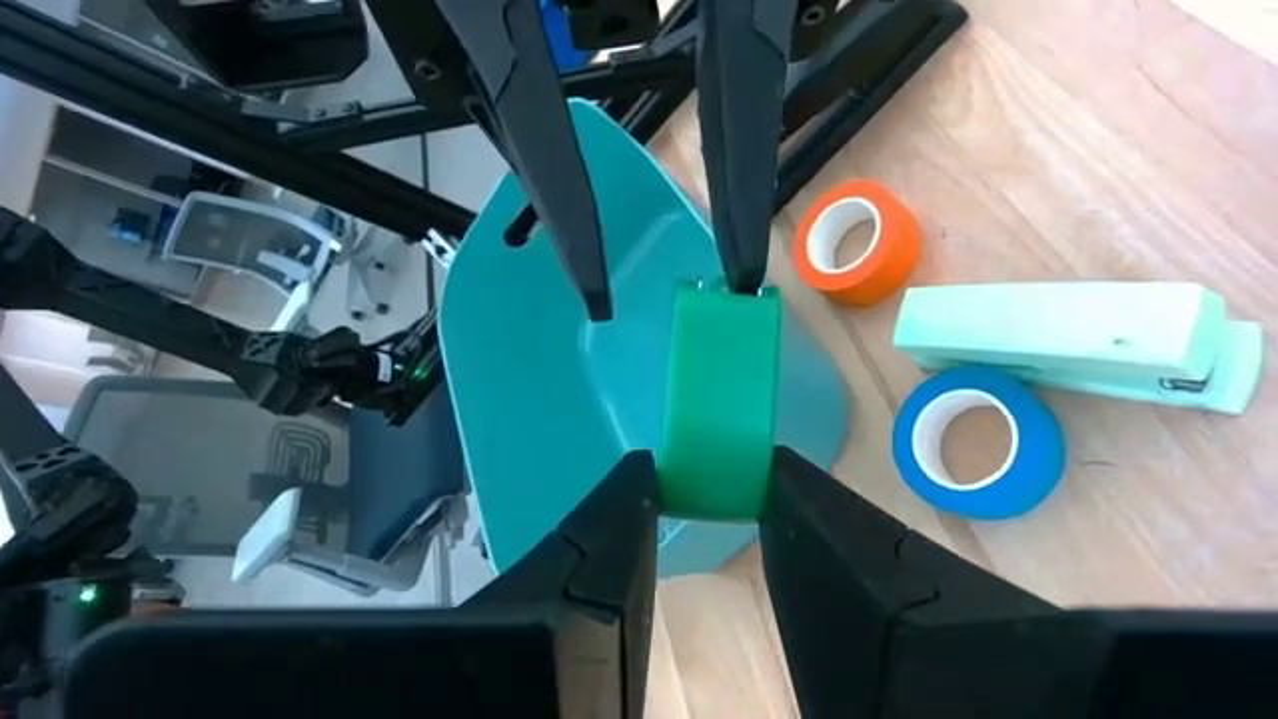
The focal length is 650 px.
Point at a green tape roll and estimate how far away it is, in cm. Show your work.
Location: (725, 336)
Endpoints: (711, 518), (726, 290)
Size in pixels = sqrt((726 - 711)^2 + (518 - 290)^2) = 228 px
Real size: about 3.5 cm
Distance from the camera = focal length * real size / size in pixels = 650 * 3.5 / 228 = 10.0 cm
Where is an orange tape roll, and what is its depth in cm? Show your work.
Location: (859, 282)
Endpoints: (819, 289), (897, 200)
Size in pixels = sqrt((897 - 819)^2 + (289 - 200)^2) = 118 px
Real size: about 5.7 cm
Distance from the camera = focal length * real size / size in pixels = 650 * 5.7 / 118 = 31.4 cm
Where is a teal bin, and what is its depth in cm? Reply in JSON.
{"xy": [556, 378], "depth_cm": 46.9}
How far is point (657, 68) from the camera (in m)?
0.492
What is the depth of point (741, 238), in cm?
9.9
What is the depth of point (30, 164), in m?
3.550
